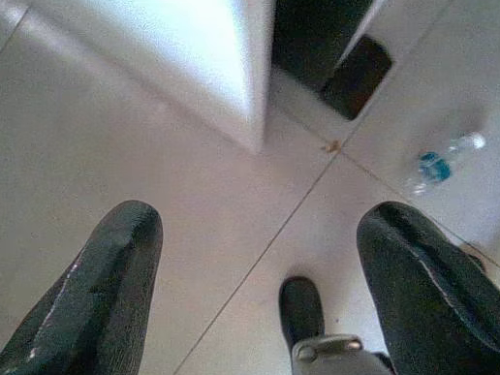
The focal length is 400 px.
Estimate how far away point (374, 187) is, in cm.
64.7
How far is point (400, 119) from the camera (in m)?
0.642
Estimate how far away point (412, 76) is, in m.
0.640
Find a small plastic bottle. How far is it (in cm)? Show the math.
Position in the image: (436, 167)
Edge pixels: (406, 184), (481, 134)
Apparent size = sqrt((481 - 406)^2 + (184 - 134)^2) = 90 px
Physical size ≈ 14.0 cm
Depth = focal length * physical size / apparent size = 400 * 14.0 / 90 = 62.2 cm
